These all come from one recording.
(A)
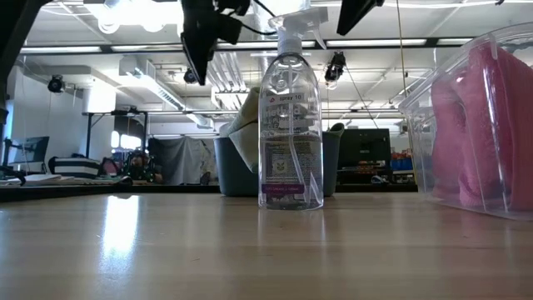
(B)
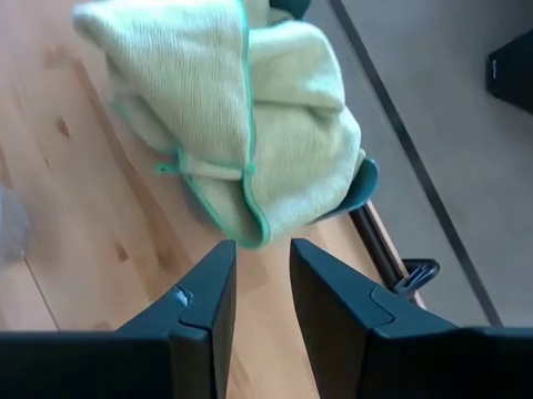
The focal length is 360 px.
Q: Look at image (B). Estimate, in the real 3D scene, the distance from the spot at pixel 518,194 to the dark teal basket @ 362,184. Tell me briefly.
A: It comes to 2.094 m.
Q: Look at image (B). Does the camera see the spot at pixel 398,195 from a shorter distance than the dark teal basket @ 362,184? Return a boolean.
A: false
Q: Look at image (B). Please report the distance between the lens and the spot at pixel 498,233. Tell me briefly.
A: It's 1.914 m away.
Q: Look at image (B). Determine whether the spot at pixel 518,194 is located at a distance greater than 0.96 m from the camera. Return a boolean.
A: true
